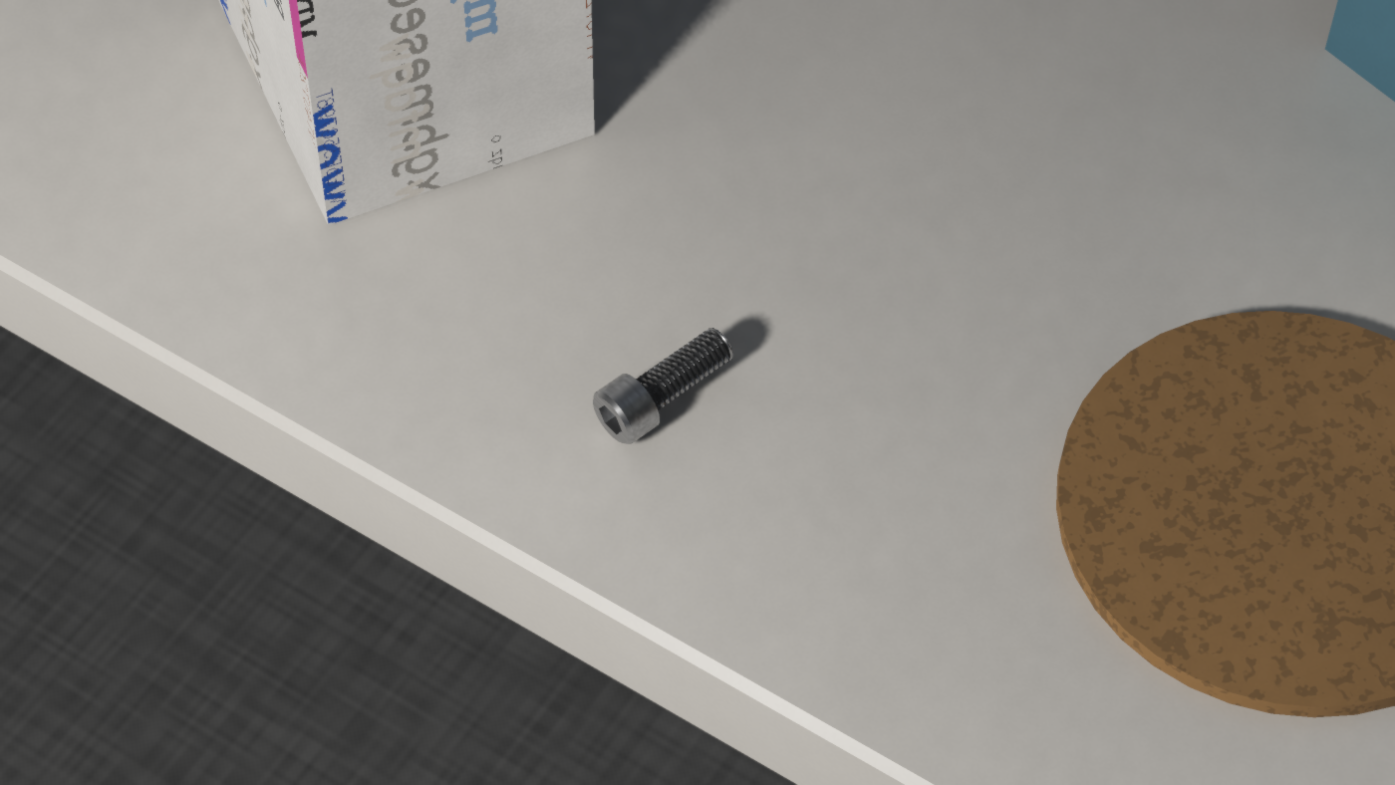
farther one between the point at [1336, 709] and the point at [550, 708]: the point at [550, 708]
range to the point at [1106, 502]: 60.9cm
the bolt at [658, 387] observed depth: 61.6cm
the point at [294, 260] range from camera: 64.5cm
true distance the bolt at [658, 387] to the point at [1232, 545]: 11.5cm
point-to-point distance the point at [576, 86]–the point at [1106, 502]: 14.0cm
